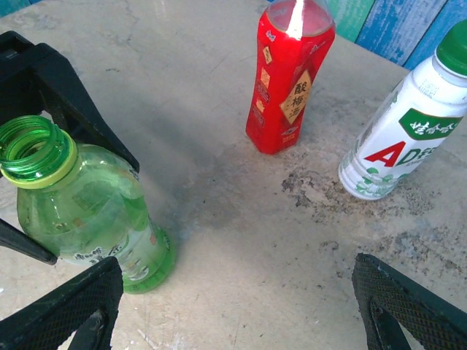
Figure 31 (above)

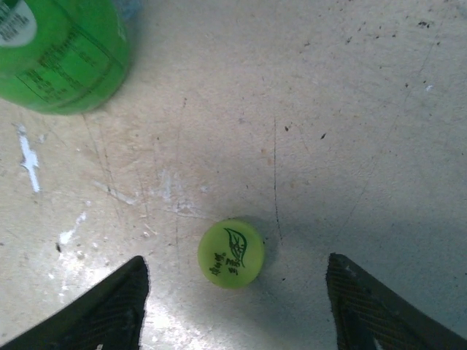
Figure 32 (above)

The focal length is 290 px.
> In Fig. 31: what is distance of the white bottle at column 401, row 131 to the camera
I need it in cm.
About 25.0 centimeters
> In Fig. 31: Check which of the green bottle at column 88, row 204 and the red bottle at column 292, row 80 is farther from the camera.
The red bottle
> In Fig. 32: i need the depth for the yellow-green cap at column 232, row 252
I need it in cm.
About 12.5 centimeters
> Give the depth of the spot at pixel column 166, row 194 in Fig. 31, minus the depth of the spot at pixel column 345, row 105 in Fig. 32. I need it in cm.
20.5 centimeters
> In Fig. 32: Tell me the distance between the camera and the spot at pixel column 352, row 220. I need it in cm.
About 13.3 centimeters
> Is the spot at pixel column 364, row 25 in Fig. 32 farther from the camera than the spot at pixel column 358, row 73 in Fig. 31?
No
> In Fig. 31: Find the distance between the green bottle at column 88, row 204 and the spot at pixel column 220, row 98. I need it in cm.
About 31.8 centimeters
